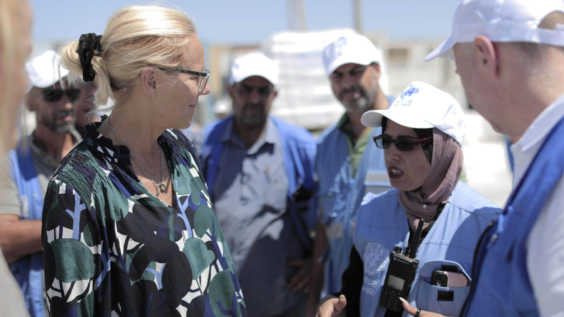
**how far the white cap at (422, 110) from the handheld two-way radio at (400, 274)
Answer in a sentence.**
I'd say 36.6 centimetres.

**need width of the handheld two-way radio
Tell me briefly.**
5.9 centimetres, roughly.

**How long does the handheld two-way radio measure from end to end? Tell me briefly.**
20.0 centimetres, roughly.

